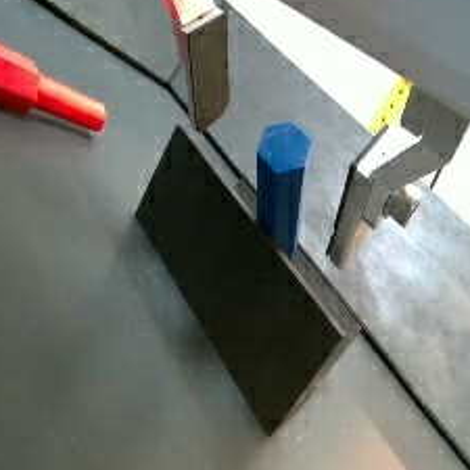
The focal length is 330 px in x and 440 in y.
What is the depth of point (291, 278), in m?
0.144
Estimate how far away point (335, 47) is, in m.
0.581
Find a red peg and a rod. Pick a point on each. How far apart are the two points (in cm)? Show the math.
Red peg: pixel (44, 88), depth ~ 18.3 cm
Rod: pixel (283, 182), depth ~ 13.2 cm
Offset across the image ~ 13.7 cm
Depth offset = 18.3 - 13.2 = 5.1 cm
Straight-line distance = sqrt(offset across the image**2 + depth offset**2) = sqrt(13.7**2 + 5.1**2) = 14.6 cm
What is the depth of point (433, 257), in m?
0.387
